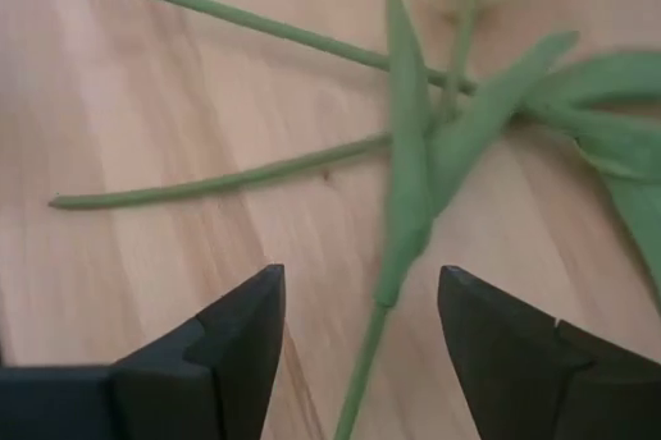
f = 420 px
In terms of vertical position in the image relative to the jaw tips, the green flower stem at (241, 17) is further up.
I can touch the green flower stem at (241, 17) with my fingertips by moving 4.1 cm left, 7.1 cm up and 7.3 cm forward.
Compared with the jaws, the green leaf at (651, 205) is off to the right.
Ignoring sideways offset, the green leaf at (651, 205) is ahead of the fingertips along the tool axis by 2.8 cm.
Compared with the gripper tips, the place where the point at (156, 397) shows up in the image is lower.
